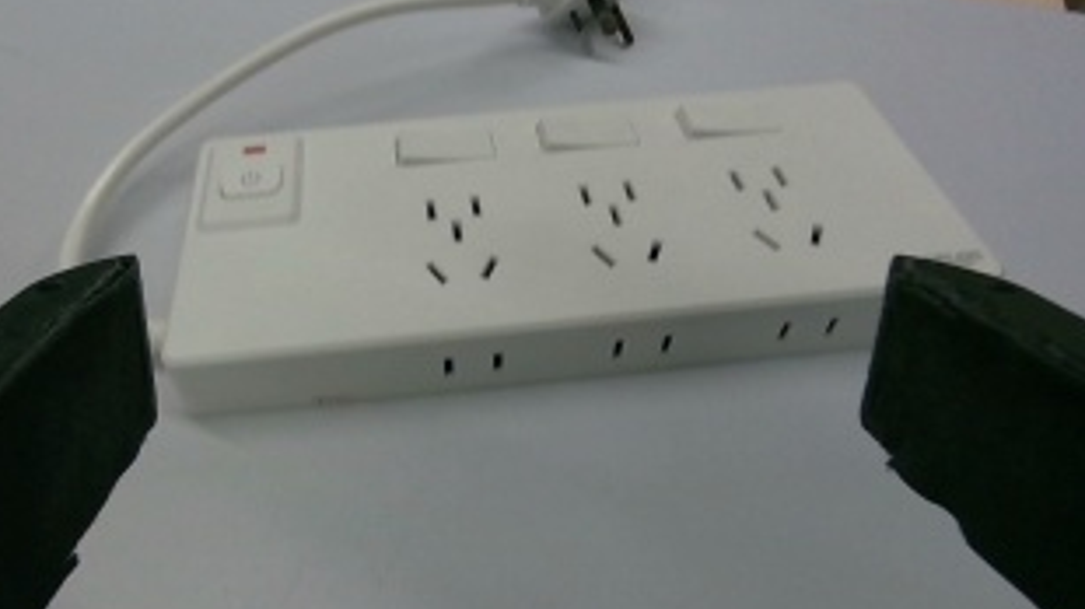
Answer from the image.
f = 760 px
At full length, the power strip measures close to 210 millimetres.
